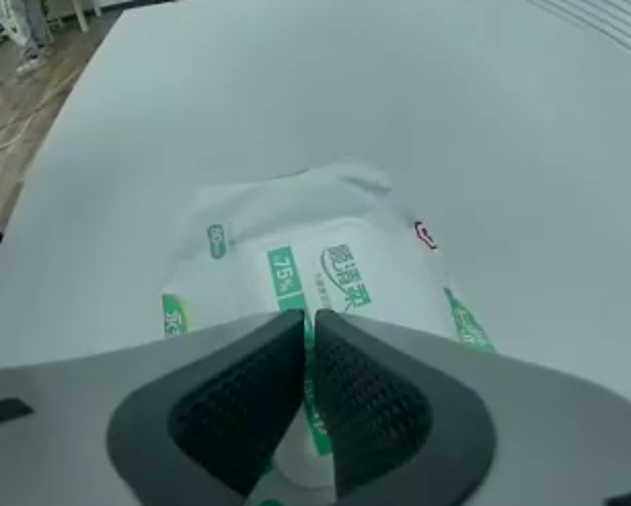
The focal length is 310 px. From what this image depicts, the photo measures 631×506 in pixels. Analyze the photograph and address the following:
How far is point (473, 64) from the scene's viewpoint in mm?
312

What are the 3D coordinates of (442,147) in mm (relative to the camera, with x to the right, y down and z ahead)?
(103, -80, 227)

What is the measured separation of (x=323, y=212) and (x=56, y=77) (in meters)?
2.653

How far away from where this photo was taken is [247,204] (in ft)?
0.475

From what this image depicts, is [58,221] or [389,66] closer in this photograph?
[58,221]

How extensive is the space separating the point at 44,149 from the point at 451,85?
0.410 metres

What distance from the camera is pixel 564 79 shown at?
1.013 ft

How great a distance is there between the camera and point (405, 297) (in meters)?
0.127

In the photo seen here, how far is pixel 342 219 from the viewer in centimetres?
14.2

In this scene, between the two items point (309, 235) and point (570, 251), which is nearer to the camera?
point (309, 235)

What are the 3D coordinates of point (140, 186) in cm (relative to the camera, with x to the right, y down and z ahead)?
(-12.3, -4.2, 20.0)

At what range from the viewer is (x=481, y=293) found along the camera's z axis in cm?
16.3

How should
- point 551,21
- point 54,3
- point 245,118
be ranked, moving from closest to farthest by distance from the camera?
point 245,118 → point 551,21 → point 54,3

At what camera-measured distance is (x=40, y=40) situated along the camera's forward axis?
180.1 centimetres

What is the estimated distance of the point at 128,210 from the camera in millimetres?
189

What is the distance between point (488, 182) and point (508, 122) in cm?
9.8

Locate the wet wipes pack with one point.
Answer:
[317,229]

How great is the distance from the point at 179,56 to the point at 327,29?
20.7cm
